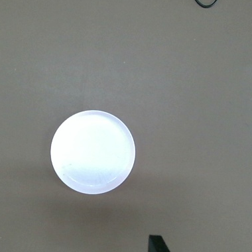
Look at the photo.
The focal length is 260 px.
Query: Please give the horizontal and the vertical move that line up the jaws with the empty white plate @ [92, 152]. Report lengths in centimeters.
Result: right: 1.5 cm; up: 0.1 cm
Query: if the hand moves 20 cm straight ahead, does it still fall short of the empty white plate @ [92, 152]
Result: yes
